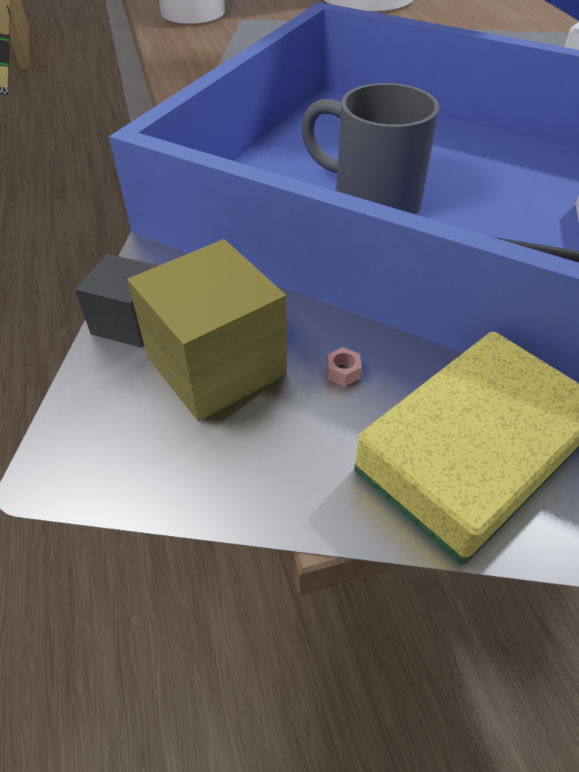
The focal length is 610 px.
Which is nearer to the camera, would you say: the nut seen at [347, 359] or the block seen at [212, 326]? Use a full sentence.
In this photo, of the nut seen at [347, 359] and the block seen at [212, 326], the one closer to the camera is the block.
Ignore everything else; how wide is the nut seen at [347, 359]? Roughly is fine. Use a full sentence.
The real-world width of the nut seen at [347, 359] is close to 2 cm.
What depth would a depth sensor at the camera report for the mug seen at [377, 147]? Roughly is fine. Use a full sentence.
The depth at the mug seen at [377, 147] is 41 cm.
